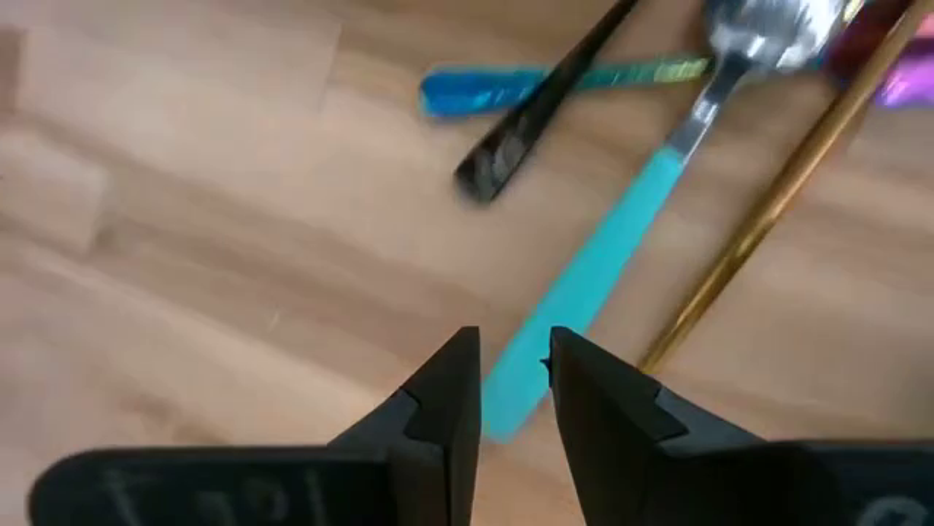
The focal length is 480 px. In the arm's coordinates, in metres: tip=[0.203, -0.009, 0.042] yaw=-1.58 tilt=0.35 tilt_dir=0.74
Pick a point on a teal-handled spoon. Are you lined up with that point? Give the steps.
Teal-handled spoon: pixel (613, 263)
Going straight down, the gripper lands at: (544, 302)
Gap right in the image ≈ 0.022 m
Gap up in the image ≈ 0.013 m
Image right, in the arm's axes = (cos(yaw), sin(yaw)) = (cos(-1.58), sin(-1.58)) = (-0.009, -1.000)
Image up, in the arm's axes = (-sin(yaw), cos(yaw)) = (1.000, -0.009)
Move = gap right · image right + gap up · image up = 0.022 · (-0.009, -1.000) + 0.013 · (1.000, -0.009) = (0.013, -0.022) m
New position = tip + move = (0.203, -0.009) + (0.013, -0.022) = (0.216, -0.031) m
Distance to move = √(0.013² + (-0.022)²) = 0.026 m
Lined up (within 0.02 m)? 0.026 ≥ 0.02, so no
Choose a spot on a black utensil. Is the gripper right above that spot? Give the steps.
Black utensil: pixel (547, 101)
Going straight down, the gripper lands at: (544, 302)
Gap right in the image ≈ -0.001 m
Gap up in the image ≈ 0.066 m
Image right, in the arm's axes = (cos(yaw), sin(yaw)) = (cos(-1.58), sin(-1.58)) = (-0.009, -1.000)
Image up, in the arm's axes = (-sin(yaw), cos(yaw)) = (1.000, -0.009)
Move = gap right · image right + gap up · image up = -0.001 · (-0.009, -1.000) + 0.066 · (1.000, -0.009) = (0.066, 0.000) m
New position = tip + move = (0.203, -0.009) + (0.066, 0.000) = (0.269, -0.009) m
Distance to move = √(0.066² + 0.000²) = 0.066 m
Lined up (within 0.02 m)? 0.066 ≥ 0.02, so no
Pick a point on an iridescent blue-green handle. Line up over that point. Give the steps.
Iridescent blue-green handle: pixel (619, 75)
Going straight down, the gripper lands at: (544, 302)
Gap right in the image ≈ 0.021 m
Gap up in the image ≈ 0.073 m
Image right, in the arm's axes = (cos(yaw), sin(yaw)) = (cos(-1.58), sin(-1.58)) = (-0.009, -1.000)
Image up, in the arm's axes = (-sin(yaw), cos(yaw)) = (1.000, -0.009)
Move = gap right · image right + gap up · image up = 0.021 · (-0.009, -1.000) + 0.073 · (1.000, -0.009) = (0.073, -0.022) m
New position = tip + move = (0.203, -0.009) + (0.073, -0.022) = (0.276, -0.031) m
Distance to move = √(0.073² + (-0.022)²) = 0.076 m
Lined up before the move (within 0.02 m)? 0.076 ≥ 0.02, so no
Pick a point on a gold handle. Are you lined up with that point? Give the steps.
Gold handle: pixel (775, 205)
Going straight down, the gripper lands at: (544, 302)
Gap right in the image ≈ 0.069 m
Gap up in the image ≈ 0.033 m
Image right, in the arm's axes = (cos(yaw), sin(yaw)) = (cos(-1.58), sin(-1.58)) = (-0.009, -1.000)
Image up, in the arm's axes = (-sin(yaw), cos(yaw)) = (1.000, -0.009)
Move = gap right · image right + gap up · image up = 0.069 · (-0.009, -1.000) + 0.033 · (1.000, -0.009) = (0.032, -0.069) m
New position = tip + move = (0.203, -0.009) + (0.032, -0.069) = (0.235, -0.078) m
Distance to move = √(0.032² + (-0.069)²) = 0.076 m
Lined up (within 0.02 m)? 0.076 ≥ 0.02, so no
